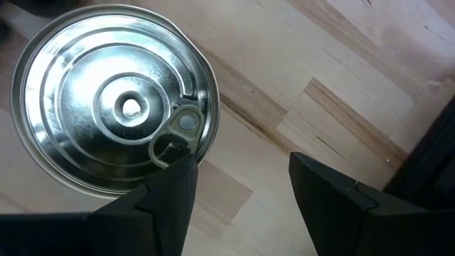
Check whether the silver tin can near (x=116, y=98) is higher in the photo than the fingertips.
Yes.
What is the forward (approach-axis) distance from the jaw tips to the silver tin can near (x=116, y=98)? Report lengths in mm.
That'd be 41 mm.
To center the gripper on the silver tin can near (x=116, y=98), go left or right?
It's left for the silver tin can near (x=116, y=98).
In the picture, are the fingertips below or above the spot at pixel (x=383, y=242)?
In the picture, the fingertips are above the spot at pixel (x=383, y=242).
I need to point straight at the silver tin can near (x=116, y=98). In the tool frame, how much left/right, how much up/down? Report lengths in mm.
Move 77 mm left and 22 mm up.
